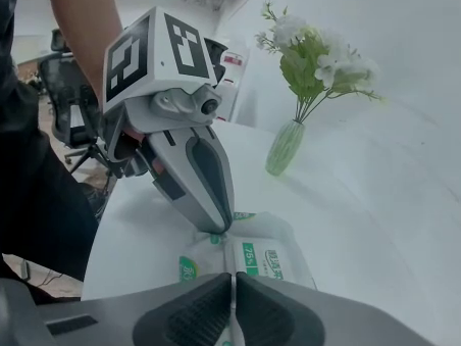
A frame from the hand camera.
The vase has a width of 6cm.
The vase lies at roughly 32cm from the camera.
